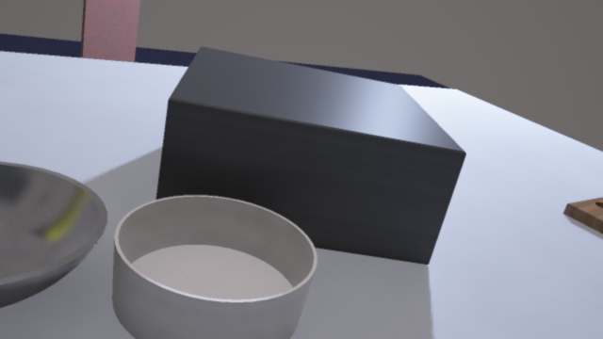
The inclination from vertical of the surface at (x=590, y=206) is 90 degrees.
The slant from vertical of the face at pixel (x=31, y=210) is 41 degrees.
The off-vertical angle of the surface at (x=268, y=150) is 0 degrees.
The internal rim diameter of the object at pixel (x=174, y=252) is 7.5 cm.
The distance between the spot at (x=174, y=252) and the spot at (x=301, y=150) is 7.3 cm.
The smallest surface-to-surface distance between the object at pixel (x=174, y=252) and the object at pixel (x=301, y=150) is 1.4 cm.
